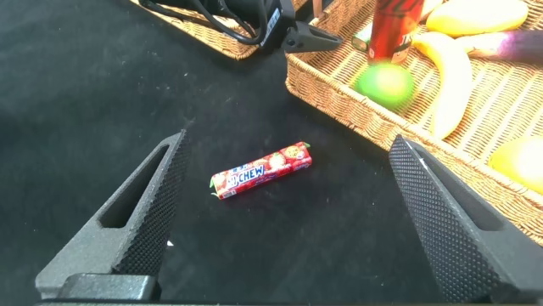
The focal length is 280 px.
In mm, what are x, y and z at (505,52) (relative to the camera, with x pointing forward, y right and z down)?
(384, 331, -145)

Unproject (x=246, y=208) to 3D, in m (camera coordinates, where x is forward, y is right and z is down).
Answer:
(0.345, -0.029, 0.066)

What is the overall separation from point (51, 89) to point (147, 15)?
0.732ft

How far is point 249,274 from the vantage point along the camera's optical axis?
1.016 ft

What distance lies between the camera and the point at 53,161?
1.289 ft

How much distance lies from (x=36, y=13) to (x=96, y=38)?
0.587ft

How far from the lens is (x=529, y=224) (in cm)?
29.5

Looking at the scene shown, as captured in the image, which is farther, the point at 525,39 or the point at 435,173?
the point at 525,39

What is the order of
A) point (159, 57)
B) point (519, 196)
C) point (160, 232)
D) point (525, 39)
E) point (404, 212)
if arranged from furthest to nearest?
point (159, 57) → point (525, 39) → point (404, 212) → point (519, 196) → point (160, 232)

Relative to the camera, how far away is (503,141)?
35.9 cm

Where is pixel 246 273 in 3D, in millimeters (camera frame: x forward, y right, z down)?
(311, -26, 132)

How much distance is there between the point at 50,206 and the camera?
0.361m

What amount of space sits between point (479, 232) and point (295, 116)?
0.338m

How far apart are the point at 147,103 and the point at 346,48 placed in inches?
12.86

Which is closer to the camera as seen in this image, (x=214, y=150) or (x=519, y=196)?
(x=519, y=196)

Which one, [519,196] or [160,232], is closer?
[160,232]

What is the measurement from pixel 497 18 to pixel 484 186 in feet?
0.887

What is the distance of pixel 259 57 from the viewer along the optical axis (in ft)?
1.520

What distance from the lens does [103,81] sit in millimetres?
463

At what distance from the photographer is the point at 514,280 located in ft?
0.213

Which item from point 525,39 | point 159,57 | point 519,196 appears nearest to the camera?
point 519,196

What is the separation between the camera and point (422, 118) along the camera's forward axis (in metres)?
0.376

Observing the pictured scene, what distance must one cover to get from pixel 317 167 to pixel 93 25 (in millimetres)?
519
